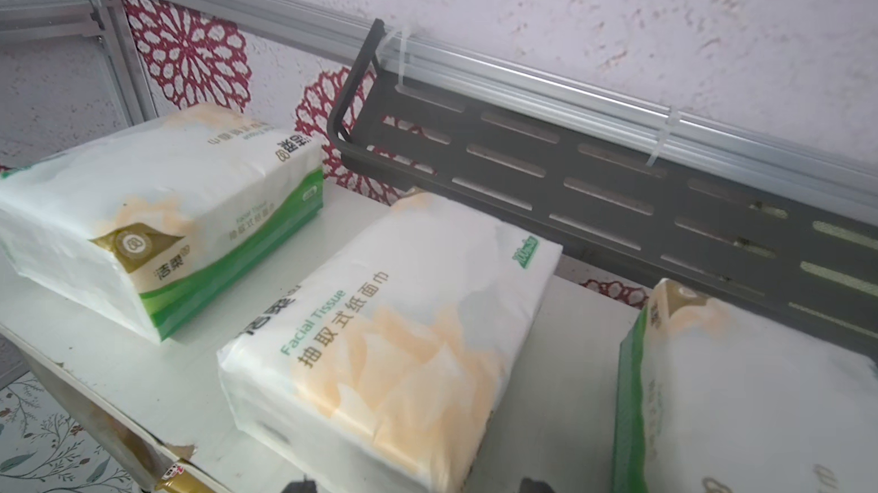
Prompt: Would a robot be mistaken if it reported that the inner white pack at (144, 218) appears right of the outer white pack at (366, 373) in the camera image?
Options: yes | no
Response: yes

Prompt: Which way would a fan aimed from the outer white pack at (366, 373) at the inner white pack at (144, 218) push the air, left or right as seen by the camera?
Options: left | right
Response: left

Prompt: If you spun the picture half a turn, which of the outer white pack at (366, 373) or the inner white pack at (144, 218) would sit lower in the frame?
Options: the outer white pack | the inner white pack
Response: the inner white pack

